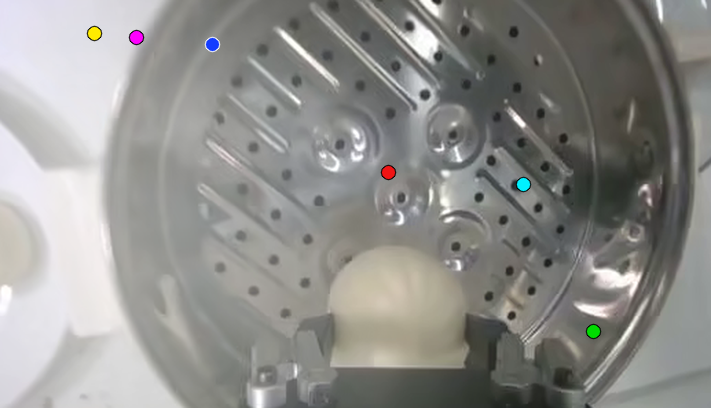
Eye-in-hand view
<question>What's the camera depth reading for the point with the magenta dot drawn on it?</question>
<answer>approx. 373 millimetres</answer>
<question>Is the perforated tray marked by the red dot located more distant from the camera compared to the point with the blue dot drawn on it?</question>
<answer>yep</answer>
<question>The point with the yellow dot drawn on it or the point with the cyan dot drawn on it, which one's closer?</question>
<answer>the point with the cyan dot drawn on it</answer>
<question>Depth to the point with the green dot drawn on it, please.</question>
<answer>approx. 266 millimetres</answer>
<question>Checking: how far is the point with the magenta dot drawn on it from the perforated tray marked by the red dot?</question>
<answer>approx. 246 millimetres</answer>
